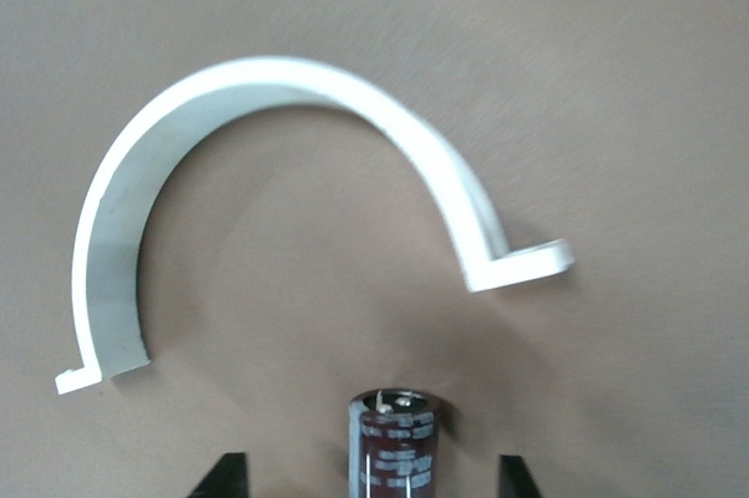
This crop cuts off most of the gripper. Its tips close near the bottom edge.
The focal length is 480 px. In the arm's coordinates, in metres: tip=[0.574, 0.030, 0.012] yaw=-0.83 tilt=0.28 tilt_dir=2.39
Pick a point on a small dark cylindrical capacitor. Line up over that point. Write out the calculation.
Small dark cylindrical capacitor: pixel (391, 420)
Where the gripper would land: (372, 486)
Error right in the image: about 0.010 m
Error up in the image: about 0.027 m
Image right, in the arm's axes = (cos(yaw), sin(yaw)) = (cos(-0.83), sin(-0.83)) = (0.675, -0.738)
Image up, in the arm's axes = (-sin(yaw), cos(yaw)) = (0.738, 0.675)
Move = error right * image right + error up * image up = 0.010 * (0.675, -0.738) + 0.027 * (0.738, 0.675) = (0.027, 0.011) m
Target = tip + move = (0.574, 0.030) + (0.027, 0.011) = (0.601, 0.041) m
Length of the move = sqrt(0.027^2 + 0.011^2) = 0.029 m
Lined up to begin with (within 0.02 m)? 0.029 >= 0.02, so no
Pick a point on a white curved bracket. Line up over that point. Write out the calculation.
White curved bracket: pixel (228, 90)
Where the gripper would land: (372, 486)
Error right in the image: about -0.044 m
Error up in the image: about 0.134 m
Image right, in the arm's axes = (cos(yaw), sin(yaw)) = (cos(-0.83), sin(-0.83)) = (0.675, -0.738)
Image up, in the arm's axes = (-sin(yaw), cos(yaw)) = (0.738, 0.675)
Move = error right * image right + error up * image up = -0.044 * (0.675, -0.738) + 0.134 * (0.738, 0.675) = (0.069, 0.123) m
Target = tip + move = (0.574, 0.030) + (0.069, 0.123) = (0.643, 0.153) m
Length of the move = sqrt(0.069^2 + 0.123^2) = 0.141 m
Lined up to begin with (within 0.02 m)? 0.141 >= 0.02, so no
